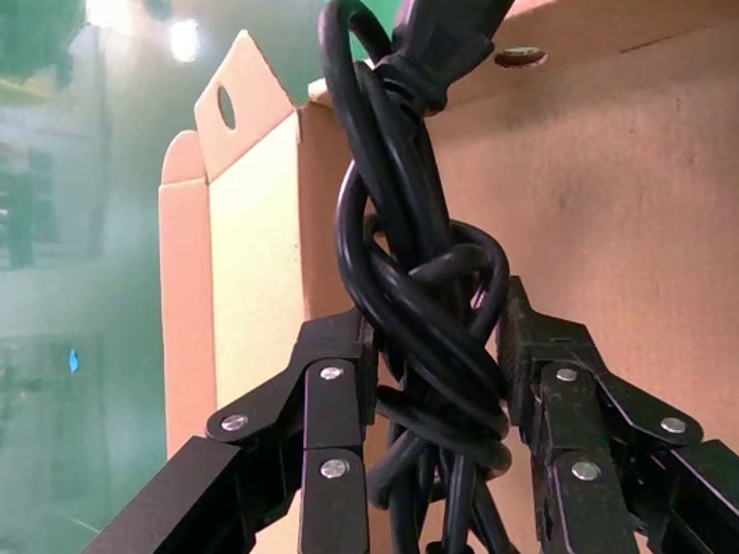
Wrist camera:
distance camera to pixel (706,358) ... 20 cm
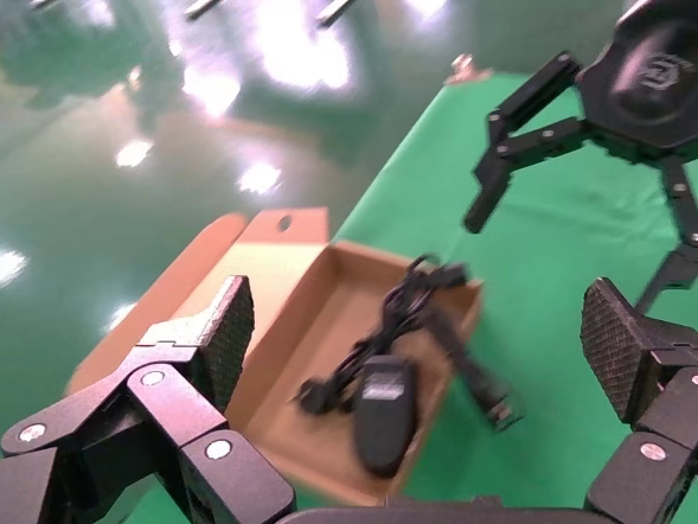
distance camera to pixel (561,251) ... 57 cm
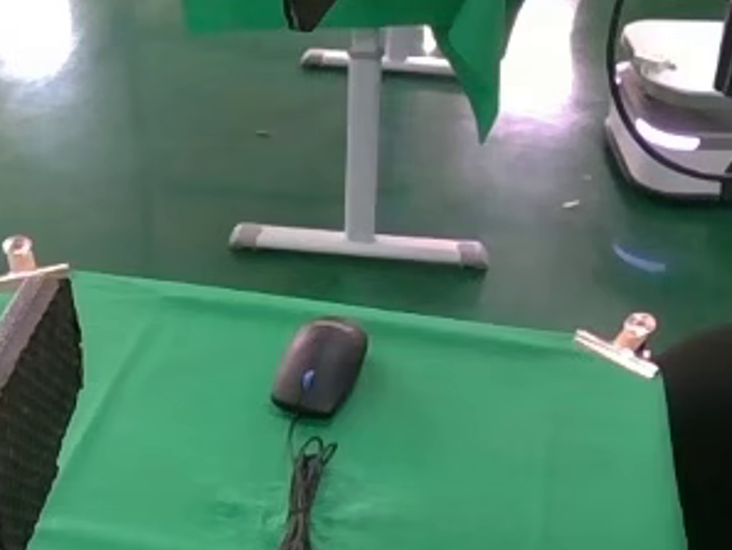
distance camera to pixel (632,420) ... 83 cm
